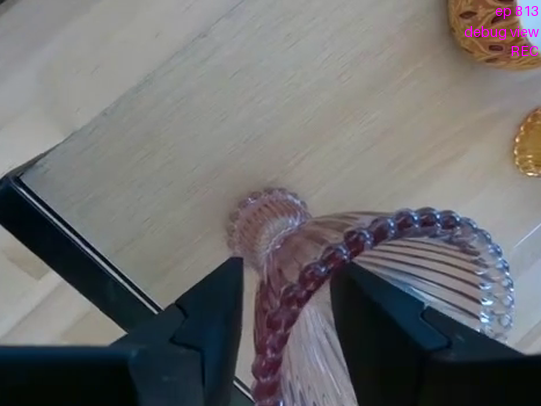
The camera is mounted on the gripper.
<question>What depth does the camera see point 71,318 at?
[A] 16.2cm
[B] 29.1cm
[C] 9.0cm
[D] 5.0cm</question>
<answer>B</answer>
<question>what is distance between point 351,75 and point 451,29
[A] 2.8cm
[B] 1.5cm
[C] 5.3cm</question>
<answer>C</answer>
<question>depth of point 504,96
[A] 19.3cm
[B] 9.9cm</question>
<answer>A</answer>
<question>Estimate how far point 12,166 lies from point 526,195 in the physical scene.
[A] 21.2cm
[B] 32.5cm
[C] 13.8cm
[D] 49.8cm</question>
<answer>B</answer>
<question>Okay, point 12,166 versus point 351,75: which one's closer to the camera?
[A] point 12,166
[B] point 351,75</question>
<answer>B</answer>
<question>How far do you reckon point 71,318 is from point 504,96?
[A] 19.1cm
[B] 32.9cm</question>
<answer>B</answer>
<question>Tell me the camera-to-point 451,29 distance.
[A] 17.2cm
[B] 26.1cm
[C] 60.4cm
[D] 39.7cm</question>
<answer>A</answer>
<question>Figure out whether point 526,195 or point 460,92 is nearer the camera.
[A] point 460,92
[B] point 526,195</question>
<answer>A</answer>
